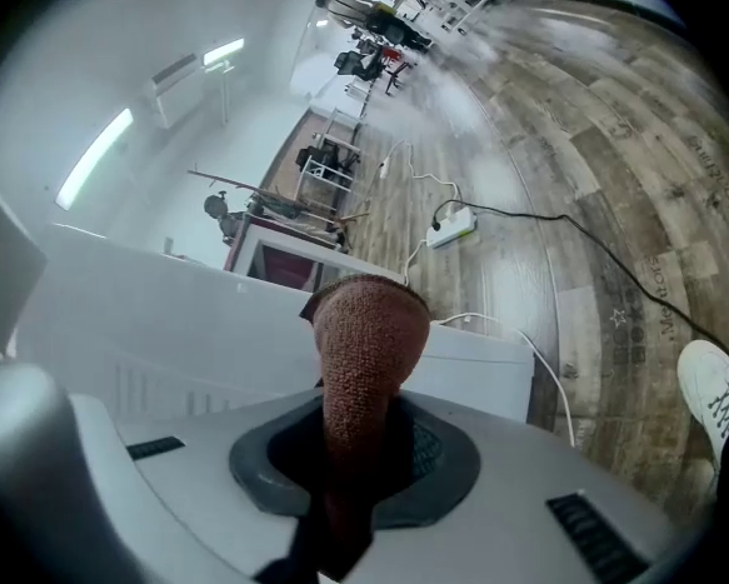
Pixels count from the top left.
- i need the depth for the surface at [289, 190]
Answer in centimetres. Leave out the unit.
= 288.8
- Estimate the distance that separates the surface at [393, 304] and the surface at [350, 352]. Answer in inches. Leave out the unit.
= 1.1
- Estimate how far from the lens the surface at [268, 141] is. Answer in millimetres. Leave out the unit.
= 2717
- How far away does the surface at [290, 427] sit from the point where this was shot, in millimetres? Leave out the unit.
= 59
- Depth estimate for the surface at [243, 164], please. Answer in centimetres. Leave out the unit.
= 247.7
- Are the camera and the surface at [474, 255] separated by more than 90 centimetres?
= no
